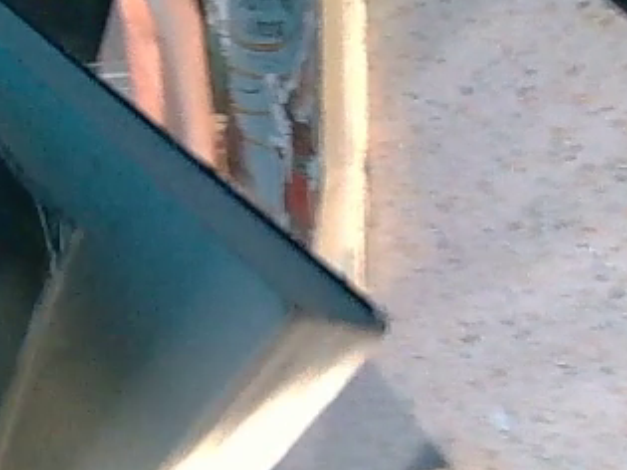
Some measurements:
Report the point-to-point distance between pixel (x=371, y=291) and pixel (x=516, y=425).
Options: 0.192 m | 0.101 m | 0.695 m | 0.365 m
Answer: 0.101 m
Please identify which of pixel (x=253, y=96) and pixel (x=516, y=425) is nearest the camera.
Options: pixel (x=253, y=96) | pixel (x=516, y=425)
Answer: pixel (x=516, y=425)
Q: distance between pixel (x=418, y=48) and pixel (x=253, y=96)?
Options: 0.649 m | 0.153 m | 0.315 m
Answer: 0.153 m
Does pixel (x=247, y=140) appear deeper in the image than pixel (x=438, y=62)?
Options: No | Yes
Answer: Yes
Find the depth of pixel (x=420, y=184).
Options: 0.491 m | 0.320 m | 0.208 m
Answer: 0.320 m
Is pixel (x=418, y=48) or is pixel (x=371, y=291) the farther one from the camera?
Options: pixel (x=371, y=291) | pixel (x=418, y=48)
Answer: pixel (x=371, y=291)
